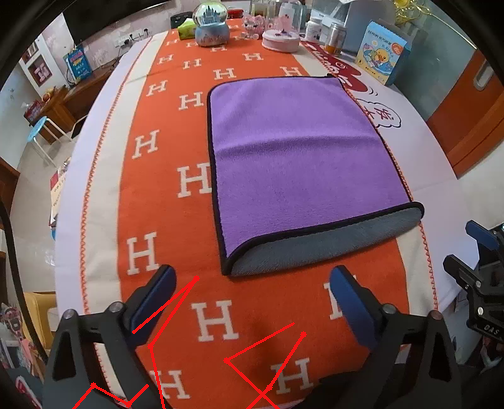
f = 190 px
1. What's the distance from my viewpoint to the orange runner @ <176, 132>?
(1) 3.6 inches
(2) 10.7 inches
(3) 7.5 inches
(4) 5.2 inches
(2) 10.7 inches
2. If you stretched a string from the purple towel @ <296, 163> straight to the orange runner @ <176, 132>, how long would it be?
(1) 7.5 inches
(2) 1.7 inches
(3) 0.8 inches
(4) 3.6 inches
(1) 7.5 inches
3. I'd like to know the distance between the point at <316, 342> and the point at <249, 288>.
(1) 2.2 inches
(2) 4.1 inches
(2) 4.1 inches
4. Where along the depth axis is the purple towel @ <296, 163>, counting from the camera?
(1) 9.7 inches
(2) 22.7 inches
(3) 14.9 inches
(1) 9.7 inches
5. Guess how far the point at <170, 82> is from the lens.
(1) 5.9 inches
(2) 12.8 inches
(2) 12.8 inches
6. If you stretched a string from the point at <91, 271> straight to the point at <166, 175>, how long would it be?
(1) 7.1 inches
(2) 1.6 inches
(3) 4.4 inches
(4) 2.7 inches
(1) 7.1 inches
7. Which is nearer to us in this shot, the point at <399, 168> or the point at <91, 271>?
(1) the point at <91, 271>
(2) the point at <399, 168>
(1) the point at <91, 271>
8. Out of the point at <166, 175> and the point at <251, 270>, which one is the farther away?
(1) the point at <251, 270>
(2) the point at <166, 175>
(2) the point at <166, 175>
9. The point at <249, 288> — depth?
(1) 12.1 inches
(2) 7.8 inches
(2) 7.8 inches
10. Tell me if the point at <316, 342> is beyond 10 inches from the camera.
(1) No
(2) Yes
(1) No
